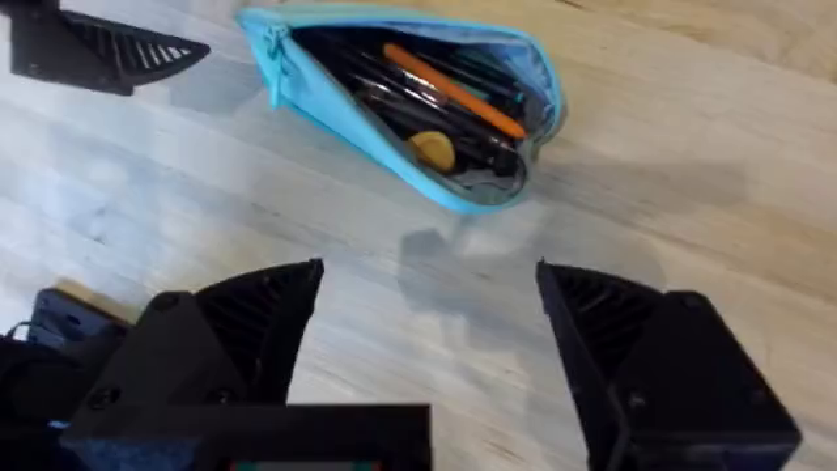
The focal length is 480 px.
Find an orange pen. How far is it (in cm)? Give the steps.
Location: (451, 89)
Edges: (385, 47), (524, 135)
Apparent span = sqrt((524 - 385)^2 + (135 - 47)^2) = 165 px
Actual span ≈ 11.1 cm
Depth = focal length * actual span / apparent span = 480 * 11.1 / 165 = 32.3 cm
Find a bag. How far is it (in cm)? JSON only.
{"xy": [407, 105], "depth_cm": 33.7}
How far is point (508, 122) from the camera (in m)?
0.323
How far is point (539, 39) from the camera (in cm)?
35.0
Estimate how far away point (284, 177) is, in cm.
40.0
